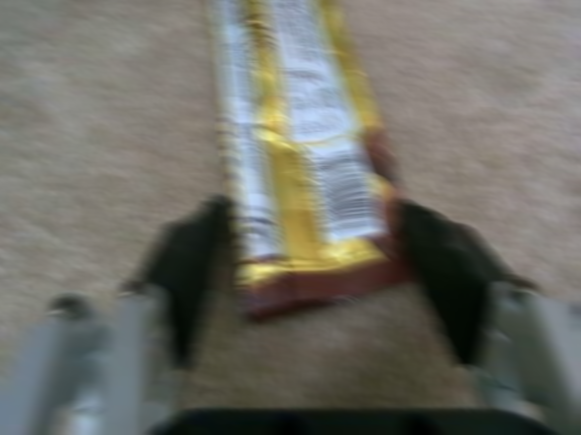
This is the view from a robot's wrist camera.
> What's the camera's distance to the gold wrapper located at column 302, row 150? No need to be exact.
134 mm
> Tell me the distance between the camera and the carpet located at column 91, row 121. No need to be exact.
143 mm
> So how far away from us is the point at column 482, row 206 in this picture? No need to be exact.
135 mm
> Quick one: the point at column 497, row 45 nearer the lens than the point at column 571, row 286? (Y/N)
N
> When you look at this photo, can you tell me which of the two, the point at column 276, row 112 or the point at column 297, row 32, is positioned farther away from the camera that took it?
the point at column 297, row 32
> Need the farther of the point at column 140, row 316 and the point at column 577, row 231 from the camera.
the point at column 577, row 231
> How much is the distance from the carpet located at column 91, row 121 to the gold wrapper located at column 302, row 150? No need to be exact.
104 mm
